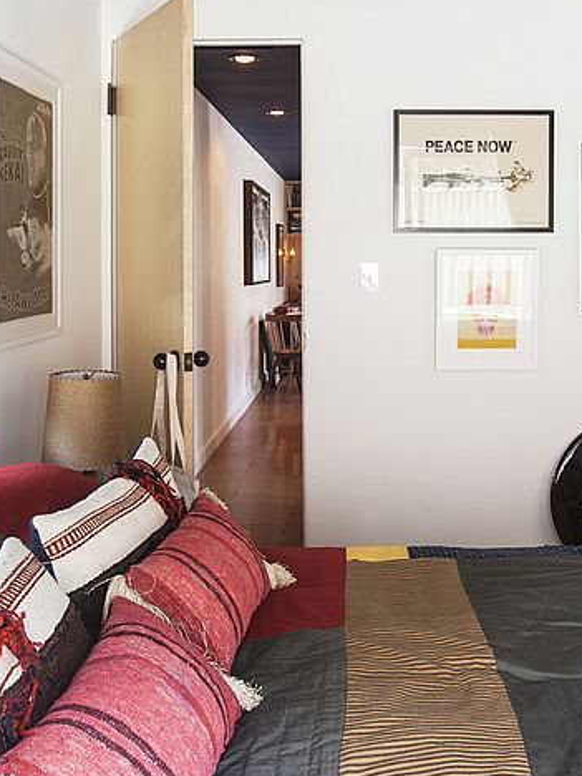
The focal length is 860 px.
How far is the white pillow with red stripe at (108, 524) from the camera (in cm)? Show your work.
Edge pixels: (53, 580), (182, 485)
Real size: about 28.9 cm
Apparent size = sqrt((182 - 53)^2 + (580 - 485)^2) = 160 px
Depth = focal length * real size / apparent size = 860 * 28.9 / 160 = 155.3 cm
